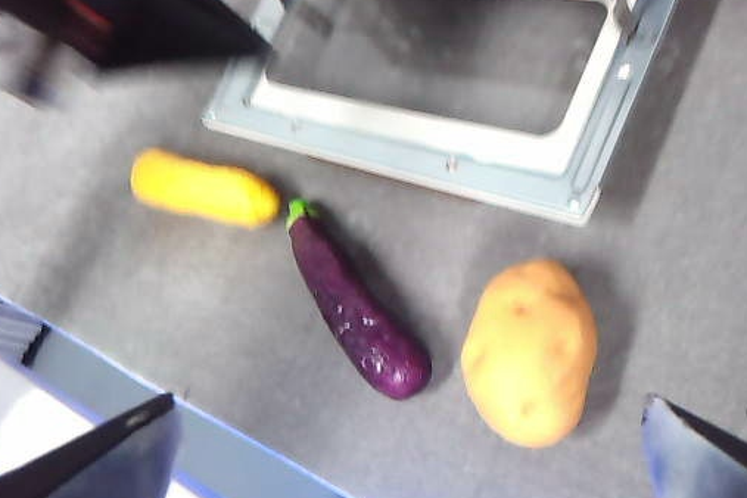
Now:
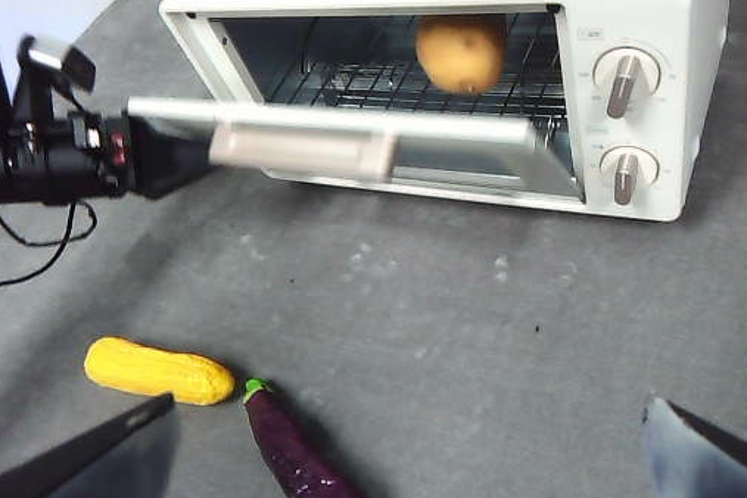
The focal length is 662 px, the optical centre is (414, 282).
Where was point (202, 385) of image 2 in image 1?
[245, 205]
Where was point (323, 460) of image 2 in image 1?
[367, 296]
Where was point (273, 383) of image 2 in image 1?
[319, 205]
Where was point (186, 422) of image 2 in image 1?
[236, 245]
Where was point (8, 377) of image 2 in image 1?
[69, 196]
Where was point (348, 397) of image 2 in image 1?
[398, 220]
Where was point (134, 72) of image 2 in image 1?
out of view
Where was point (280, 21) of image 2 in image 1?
out of view
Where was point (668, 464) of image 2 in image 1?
on the gripper
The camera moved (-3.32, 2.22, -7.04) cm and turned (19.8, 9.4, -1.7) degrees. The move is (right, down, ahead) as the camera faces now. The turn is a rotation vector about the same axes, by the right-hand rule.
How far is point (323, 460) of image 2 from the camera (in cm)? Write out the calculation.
Same point in image 1: (367, 296)
Lens distortion: small
With the camera's turn undone = (367, 296) rotated by (-19.8, -9.4, 1.7) degrees = (243, 537)
Parallax in x = 243 - 323 = -80 px
Pixels from centre = 243 - 414 = -171 px
Depth = (focal length · move right - pixels from centre · move ahead) / parallax = (662 · (-3.32) - (-171) · (-7.04)) / (-80) = (-2197.84 - 1203.84) / (-80) = -3401.68 / (-80) = 42.5 cm
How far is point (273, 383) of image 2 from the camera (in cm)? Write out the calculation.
Same point in image 1: (319, 205)
Lens distortion: small
With the camera's turn undone = (319, 205) rotated by (-19.8, -9.4, 1.7) degrees = (199, 434)
Parallax in x = 199 - 273 = -74 px
Pixels from centre = 199 - 414 = -215 px
Depth = (focal length · move right - pixels from centre · move ahead) / parallax = (662 · (-3.32) - (-215) · (-7.04)) / (-74) = (-2197.84 - 1513.6) / (-74) = -3711.44 / (-74) = 50.2 cm
